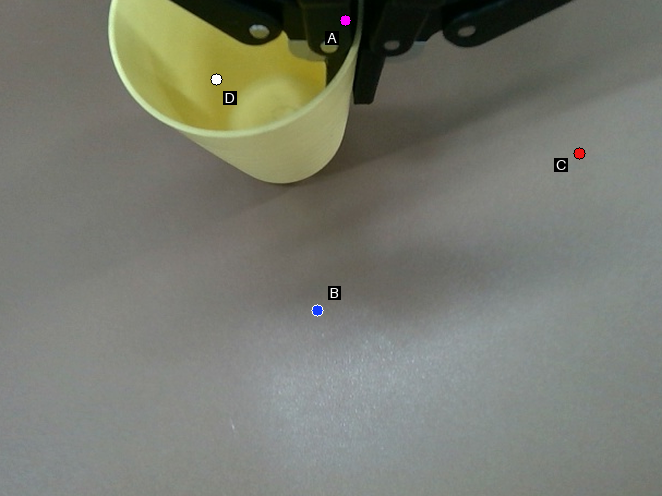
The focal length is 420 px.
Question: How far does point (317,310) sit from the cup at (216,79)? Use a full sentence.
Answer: Taking depth into account, the cup at (216,79) and point (317,310) are 4.6 in apart.

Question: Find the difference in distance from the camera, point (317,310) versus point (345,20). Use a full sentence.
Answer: In this image, point (317,310) is behind point (345,20) by roughly 3.7 in.

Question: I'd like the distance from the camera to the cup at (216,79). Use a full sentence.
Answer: The distance between the camera and the cup at (216,79) comes out to 7.6 in.

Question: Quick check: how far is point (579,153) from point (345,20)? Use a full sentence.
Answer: The 3D distance between point (579,153) and point (345,20) comes to 6.0 in.

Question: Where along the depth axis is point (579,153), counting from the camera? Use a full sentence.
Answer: Point (579,153) lies at roughly 8.0 in from the camera.

